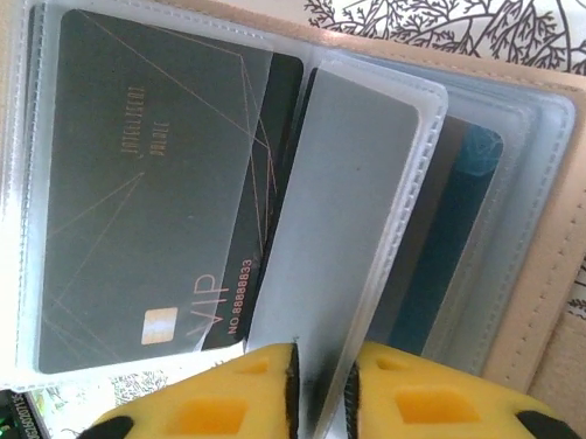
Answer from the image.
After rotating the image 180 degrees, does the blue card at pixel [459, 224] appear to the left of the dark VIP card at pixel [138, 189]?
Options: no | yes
yes
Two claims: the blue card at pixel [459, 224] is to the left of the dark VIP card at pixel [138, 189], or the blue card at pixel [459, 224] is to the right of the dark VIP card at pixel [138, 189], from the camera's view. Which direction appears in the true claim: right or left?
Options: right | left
right
